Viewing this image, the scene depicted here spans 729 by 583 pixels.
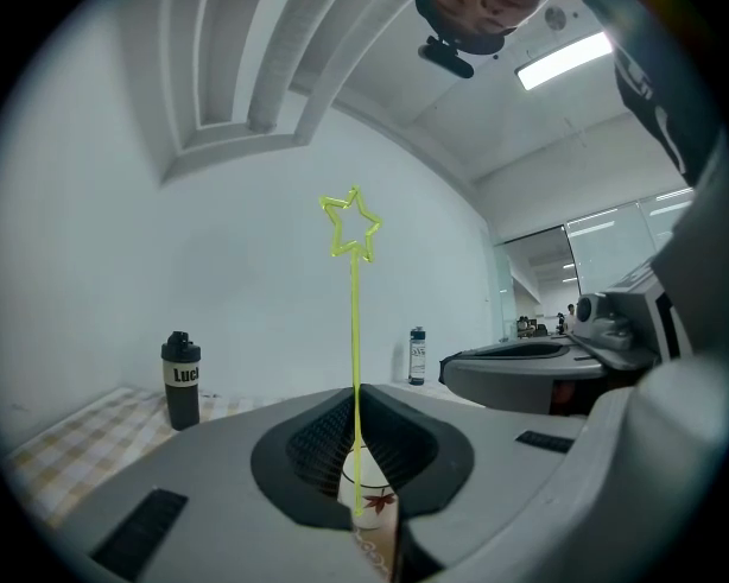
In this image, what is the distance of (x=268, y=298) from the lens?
21.79 inches

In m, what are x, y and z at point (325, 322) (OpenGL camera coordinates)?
(-0.143, -0.115, -0.650)

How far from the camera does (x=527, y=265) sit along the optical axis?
3.230 m

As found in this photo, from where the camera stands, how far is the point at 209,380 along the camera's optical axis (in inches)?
16.02

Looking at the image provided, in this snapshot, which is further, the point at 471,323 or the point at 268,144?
the point at 471,323

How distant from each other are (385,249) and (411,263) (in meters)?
0.188

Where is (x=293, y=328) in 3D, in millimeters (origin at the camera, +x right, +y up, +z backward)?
(-243, -127, -583)

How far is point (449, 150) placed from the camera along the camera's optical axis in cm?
205.7

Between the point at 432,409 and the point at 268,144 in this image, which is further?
the point at 268,144

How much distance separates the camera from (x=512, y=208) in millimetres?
2167

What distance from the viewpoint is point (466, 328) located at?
121.4 centimetres

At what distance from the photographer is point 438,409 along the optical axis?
0.070m

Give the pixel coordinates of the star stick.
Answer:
[355, 347]

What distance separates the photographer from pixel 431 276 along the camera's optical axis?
1.057 meters

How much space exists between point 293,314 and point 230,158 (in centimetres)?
68.7

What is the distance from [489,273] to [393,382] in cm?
164.3

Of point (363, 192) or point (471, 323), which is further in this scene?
point (471, 323)

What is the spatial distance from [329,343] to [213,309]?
412 mm
